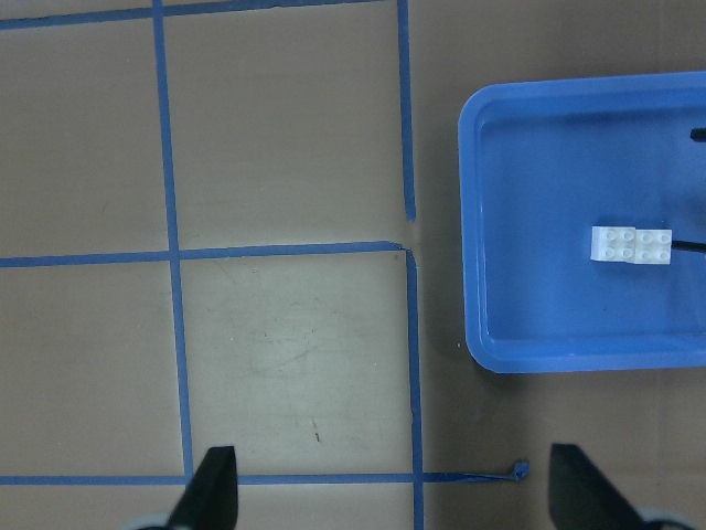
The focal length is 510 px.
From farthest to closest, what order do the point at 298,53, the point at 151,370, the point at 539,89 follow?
the point at 151,370
the point at 298,53
the point at 539,89

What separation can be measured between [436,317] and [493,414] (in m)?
0.115

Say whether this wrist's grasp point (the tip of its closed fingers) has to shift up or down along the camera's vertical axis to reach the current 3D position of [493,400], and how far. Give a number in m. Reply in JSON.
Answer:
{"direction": "down", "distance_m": 0.079}

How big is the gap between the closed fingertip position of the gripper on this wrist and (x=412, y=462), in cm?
39.6

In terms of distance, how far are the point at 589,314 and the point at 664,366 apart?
0.256 feet

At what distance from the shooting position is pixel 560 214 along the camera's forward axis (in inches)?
19.46

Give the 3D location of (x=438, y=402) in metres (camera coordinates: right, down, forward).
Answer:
(0.082, 0.141, 0.519)

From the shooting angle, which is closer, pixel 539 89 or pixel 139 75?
pixel 539 89

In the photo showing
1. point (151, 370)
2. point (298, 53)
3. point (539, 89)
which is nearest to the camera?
point (539, 89)

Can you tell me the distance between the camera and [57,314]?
536 millimetres

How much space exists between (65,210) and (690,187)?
62.0 cm

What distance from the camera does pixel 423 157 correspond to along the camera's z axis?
1.637 feet

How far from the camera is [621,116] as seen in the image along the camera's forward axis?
48.2cm

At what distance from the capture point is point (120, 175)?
52.0 cm

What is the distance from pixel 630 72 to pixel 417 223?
0.802 feet

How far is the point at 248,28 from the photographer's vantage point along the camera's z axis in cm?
49.9

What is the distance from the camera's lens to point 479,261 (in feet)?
1.590

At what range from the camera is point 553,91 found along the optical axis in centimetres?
45.2

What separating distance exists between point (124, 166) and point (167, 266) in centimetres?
11.1

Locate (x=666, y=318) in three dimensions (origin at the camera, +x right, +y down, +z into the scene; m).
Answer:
(0.301, 0.053, 0.497)

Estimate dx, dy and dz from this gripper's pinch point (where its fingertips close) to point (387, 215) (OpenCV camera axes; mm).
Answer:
(18, -106, 345)

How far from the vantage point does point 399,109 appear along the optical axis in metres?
0.496

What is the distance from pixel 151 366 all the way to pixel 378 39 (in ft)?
1.322

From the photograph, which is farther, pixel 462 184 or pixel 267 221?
pixel 267 221

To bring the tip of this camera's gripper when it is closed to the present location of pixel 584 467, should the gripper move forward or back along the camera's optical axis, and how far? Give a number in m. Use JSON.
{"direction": "back", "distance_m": 0.032}

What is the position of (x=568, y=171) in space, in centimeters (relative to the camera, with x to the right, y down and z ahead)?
(20.2, -8.9, 49.0)
